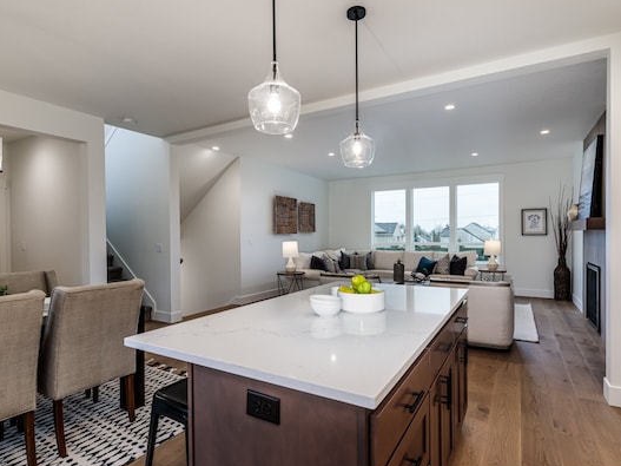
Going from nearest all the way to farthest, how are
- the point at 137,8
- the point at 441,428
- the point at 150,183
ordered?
the point at 441,428 → the point at 137,8 → the point at 150,183

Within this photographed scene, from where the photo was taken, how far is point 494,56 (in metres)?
2.72

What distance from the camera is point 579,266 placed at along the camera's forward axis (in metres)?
5.46

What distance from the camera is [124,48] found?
2630mm

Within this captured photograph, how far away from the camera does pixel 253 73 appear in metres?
3.02

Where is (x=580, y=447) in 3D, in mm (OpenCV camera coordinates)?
(1577, 1253, 1968)

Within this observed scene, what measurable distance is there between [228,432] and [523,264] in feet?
23.3

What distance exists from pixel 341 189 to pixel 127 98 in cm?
577

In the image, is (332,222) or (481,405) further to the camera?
(332,222)

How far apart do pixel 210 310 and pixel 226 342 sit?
4.93m

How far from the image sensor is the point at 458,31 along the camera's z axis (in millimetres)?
2386

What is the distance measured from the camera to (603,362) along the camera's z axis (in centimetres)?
318

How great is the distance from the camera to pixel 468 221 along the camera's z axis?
23.7ft

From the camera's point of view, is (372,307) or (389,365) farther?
(372,307)

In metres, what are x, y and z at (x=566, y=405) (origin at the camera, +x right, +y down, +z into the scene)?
(1.86, 1.25, 2.45)

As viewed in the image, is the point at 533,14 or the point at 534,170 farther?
the point at 534,170

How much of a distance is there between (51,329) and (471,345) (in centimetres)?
378

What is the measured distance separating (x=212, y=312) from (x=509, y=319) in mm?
4255

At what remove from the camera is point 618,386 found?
2.39m

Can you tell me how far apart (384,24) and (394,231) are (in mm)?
6116

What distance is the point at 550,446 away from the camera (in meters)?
1.99

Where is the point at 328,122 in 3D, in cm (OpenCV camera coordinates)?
(22, -136, 429)

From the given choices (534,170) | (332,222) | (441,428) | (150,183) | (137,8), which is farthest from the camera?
(332,222)
